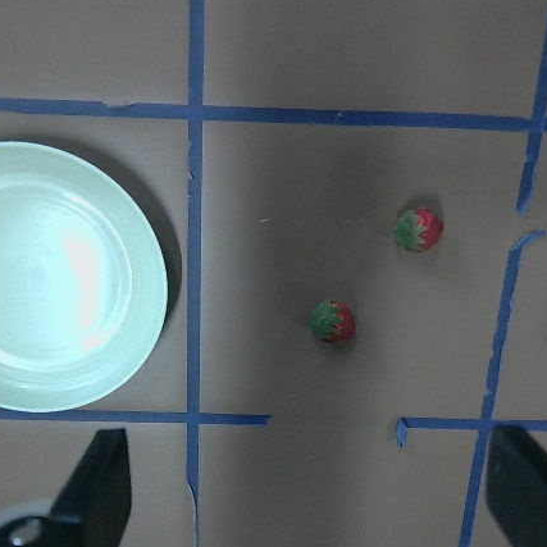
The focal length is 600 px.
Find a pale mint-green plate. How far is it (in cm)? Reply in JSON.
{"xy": [24, 268], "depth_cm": 43.8}
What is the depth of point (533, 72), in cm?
40.8
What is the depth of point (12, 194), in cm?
42.0
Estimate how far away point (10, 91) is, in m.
0.404
